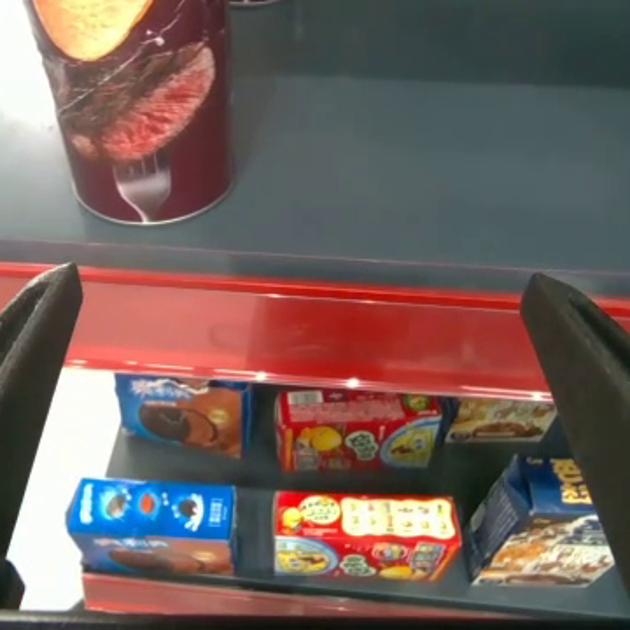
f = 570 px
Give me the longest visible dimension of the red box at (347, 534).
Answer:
155 mm
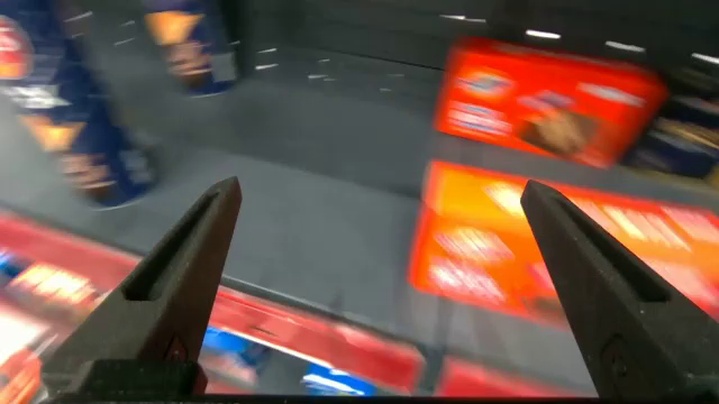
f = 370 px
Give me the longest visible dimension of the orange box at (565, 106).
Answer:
214 mm
